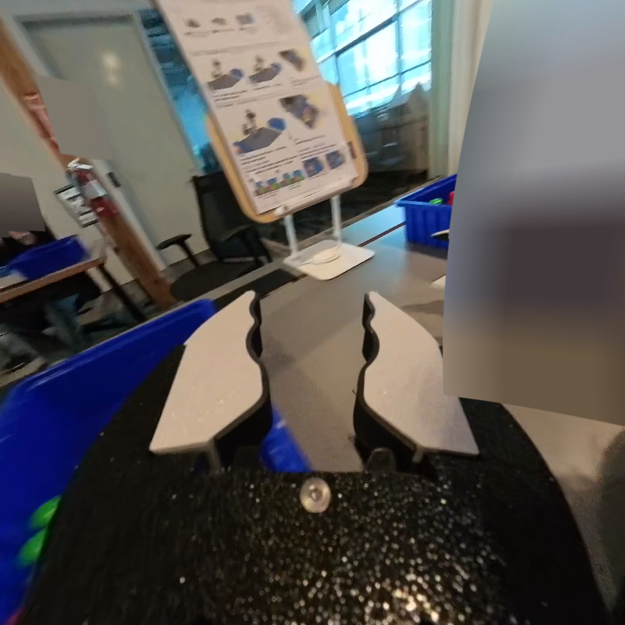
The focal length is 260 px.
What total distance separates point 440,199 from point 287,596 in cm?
83.5

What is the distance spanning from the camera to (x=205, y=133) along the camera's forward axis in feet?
11.046

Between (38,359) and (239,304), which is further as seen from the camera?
(38,359)

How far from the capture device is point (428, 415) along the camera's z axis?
0.069m

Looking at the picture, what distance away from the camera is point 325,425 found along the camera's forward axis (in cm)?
31.4

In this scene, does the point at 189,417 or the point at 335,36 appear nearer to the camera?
the point at 189,417

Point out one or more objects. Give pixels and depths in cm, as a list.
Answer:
- white stand (270, 118): 54.3 cm
- blue bin (84, 389): 39.0 cm

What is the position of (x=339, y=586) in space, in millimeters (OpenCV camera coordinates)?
(4, 41, 40)

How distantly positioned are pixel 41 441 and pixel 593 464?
1.924 ft

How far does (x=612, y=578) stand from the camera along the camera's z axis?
0.175m

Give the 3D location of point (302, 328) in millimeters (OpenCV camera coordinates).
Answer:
(-18, 30, 481)

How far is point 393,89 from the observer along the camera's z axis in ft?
14.264

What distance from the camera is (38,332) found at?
164.8 cm

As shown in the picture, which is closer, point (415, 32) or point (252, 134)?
point (252, 134)

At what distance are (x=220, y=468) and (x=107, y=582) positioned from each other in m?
0.028

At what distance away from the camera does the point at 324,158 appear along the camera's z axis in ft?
1.992

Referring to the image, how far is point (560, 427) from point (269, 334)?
0.405m

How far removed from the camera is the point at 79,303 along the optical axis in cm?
194.3
